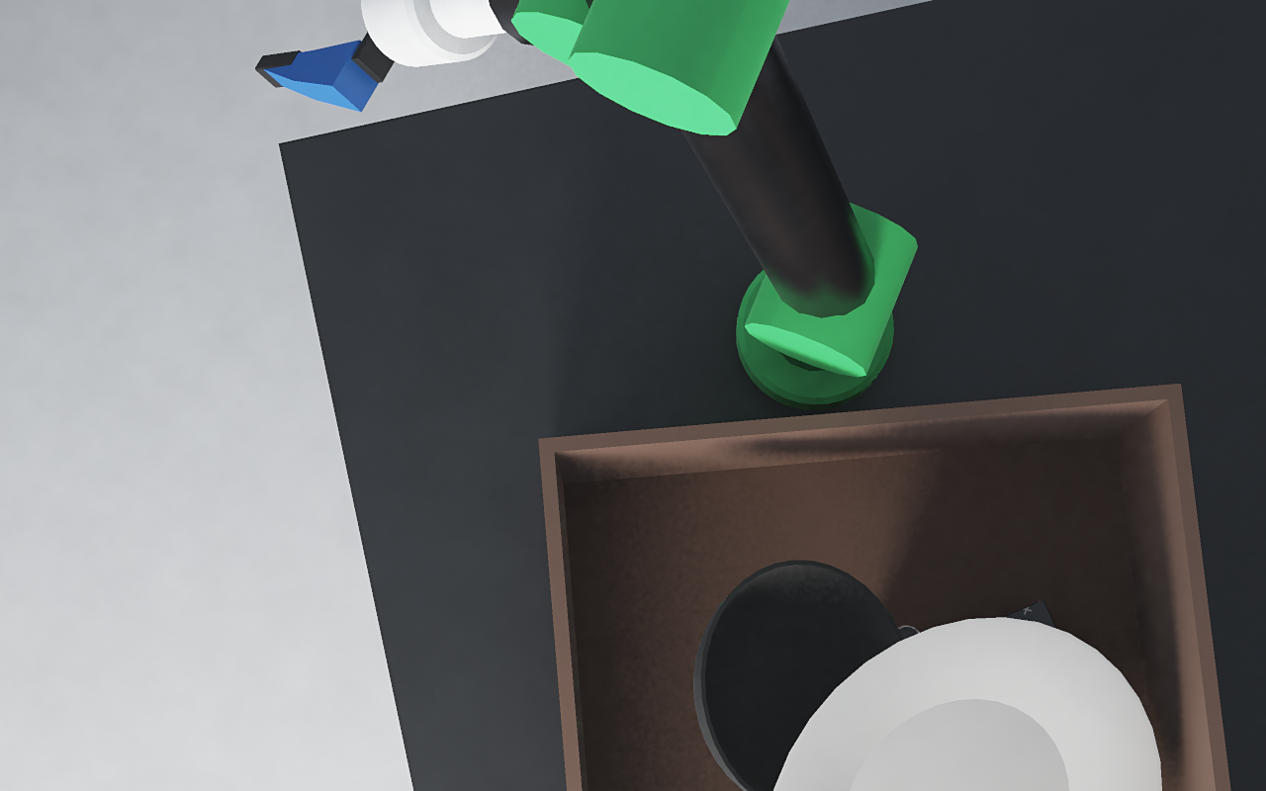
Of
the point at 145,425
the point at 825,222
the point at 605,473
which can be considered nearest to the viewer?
the point at 825,222

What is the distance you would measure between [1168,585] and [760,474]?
289 millimetres

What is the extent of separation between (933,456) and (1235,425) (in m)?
0.210

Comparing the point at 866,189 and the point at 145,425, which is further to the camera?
the point at 145,425

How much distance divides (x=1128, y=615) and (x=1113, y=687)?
16.2 cm

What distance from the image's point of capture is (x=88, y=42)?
8.422 feet

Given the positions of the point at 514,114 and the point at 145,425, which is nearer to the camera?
the point at 514,114

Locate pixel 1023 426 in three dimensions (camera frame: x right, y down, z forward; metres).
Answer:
(0.253, 0.020, 1.574)

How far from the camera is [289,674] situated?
8.081 feet

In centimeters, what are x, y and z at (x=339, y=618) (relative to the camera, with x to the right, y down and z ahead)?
(-29.9, 22.7, 247.2)

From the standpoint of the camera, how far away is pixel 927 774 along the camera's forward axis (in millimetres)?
1482

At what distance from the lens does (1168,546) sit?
1.537 meters

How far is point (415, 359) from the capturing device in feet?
5.517

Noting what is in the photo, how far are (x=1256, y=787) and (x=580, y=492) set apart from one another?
498 millimetres

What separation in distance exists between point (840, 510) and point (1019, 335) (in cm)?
17.6

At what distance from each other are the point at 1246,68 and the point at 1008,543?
38.0 cm

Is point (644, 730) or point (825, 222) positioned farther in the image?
point (644, 730)

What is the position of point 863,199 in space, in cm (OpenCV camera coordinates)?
(16.2, -13.7, 169.8)

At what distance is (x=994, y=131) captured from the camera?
1.705 metres

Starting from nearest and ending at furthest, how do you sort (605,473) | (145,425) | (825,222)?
(825,222) → (605,473) → (145,425)

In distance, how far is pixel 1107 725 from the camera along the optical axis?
1.504 metres

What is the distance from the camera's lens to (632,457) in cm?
155.7

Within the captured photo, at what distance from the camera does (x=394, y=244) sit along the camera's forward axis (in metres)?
1.694
